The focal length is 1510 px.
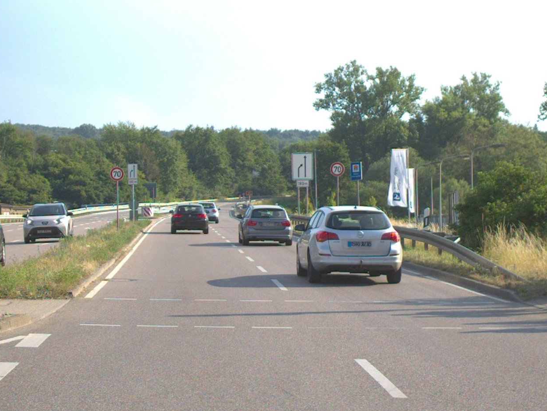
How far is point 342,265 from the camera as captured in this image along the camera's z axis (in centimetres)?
2789

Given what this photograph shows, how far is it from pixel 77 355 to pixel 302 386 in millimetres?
3081

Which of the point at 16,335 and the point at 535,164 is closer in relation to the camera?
the point at 16,335

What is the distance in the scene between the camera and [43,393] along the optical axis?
470 inches

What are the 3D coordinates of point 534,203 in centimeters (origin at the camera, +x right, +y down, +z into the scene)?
(719, -4, 4180)

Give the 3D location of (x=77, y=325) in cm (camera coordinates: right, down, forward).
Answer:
(-238, 144, 1827)

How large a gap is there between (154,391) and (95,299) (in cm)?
1076

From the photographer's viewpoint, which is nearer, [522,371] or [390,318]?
[522,371]

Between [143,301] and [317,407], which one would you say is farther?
[143,301]

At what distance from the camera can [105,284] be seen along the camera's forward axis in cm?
2633

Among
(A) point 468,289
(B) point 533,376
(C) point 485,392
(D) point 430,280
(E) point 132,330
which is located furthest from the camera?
(D) point 430,280

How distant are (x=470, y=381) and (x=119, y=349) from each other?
4074 millimetres

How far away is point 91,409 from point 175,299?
1222cm

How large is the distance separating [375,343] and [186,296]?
7.66 metres

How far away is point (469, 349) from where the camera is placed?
1591 centimetres

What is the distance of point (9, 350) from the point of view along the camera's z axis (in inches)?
598

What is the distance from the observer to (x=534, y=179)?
43280 millimetres

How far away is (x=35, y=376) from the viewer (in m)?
13.0

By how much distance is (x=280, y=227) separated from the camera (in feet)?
170

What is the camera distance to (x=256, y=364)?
14.3 m

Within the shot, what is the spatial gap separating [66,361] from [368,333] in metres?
4.73

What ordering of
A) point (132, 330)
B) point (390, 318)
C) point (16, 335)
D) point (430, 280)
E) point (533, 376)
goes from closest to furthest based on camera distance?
point (533, 376)
point (16, 335)
point (132, 330)
point (390, 318)
point (430, 280)

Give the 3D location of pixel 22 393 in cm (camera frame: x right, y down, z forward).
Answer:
(-200, 149, 1200)
